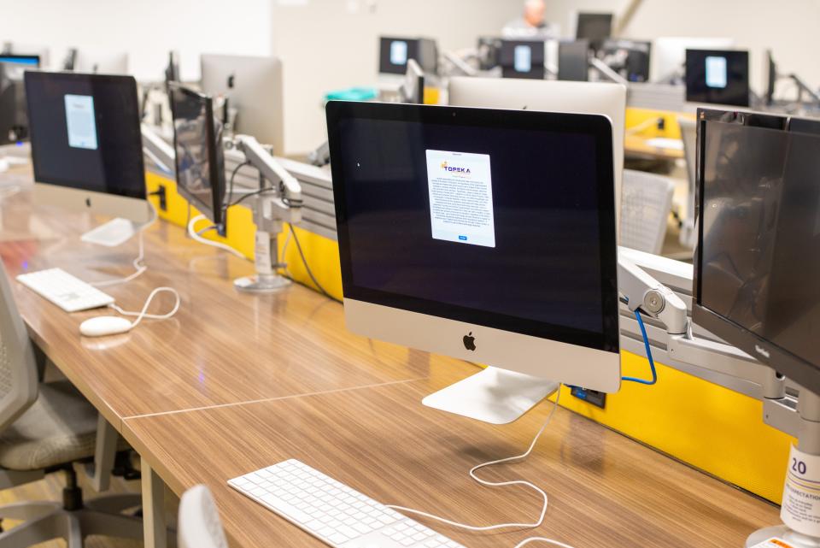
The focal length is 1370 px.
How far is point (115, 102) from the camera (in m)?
3.388
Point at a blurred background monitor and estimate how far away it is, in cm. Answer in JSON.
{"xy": [86, 143], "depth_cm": 349.3}
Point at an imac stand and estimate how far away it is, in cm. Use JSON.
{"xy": [492, 396], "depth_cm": 247.0}
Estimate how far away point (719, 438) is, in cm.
233.1
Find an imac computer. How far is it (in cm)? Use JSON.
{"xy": [480, 245], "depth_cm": 238.3}
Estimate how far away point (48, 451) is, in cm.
289.7
